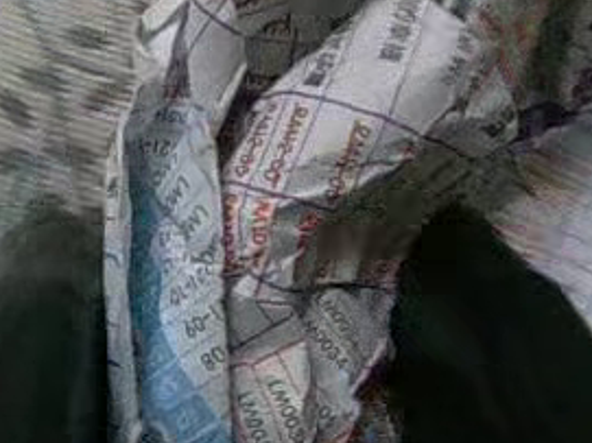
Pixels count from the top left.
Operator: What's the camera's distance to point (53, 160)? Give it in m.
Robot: Looks like 0.088 meters.
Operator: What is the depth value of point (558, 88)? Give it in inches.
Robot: The camera is 3.9 inches from point (558, 88).
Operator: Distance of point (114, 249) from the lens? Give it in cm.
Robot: I'd say 8.2 centimeters.
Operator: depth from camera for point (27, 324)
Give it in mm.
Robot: Roughly 76 millimeters from the viewpoint.
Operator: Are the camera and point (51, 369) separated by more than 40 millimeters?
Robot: yes
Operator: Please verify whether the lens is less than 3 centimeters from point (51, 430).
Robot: no
